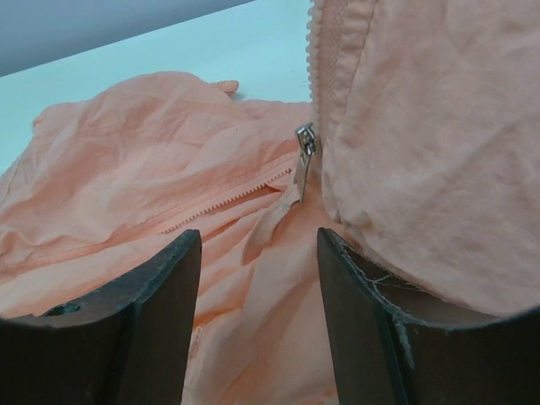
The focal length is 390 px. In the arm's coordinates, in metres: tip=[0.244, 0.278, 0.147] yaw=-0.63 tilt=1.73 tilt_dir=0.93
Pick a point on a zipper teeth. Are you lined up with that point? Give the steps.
Zipper teeth: at (254, 188)
Where the gripper would land if it went straight down: (271, 384)
Gap right in the image ≈ -0.010 m
Gap up in the image ≈ 0.143 m
Image right, in the arm's axes = (cos(yaw), sin(yaw)) = (cos(-0.63), sin(-0.63)) = (0.808, -0.589)
Image up, in the arm's axes = (-sin(yaw), cos(yaw)) = (0.589, 0.808)
Move = gap right × image right + gap up × image up = -0.010 × (0.808, -0.589) + 0.143 × (0.589, 0.808) = (0.076, 0.121) m
Goal = tip + move = (0.244, 0.278) + (0.076, 0.121) = (0.320, 0.399) m
Distance to move = √(0.076² + 0.121²) = 0.143 m
Lined up (within 0.02 m)? 0.143 ≥ 0.02, so no
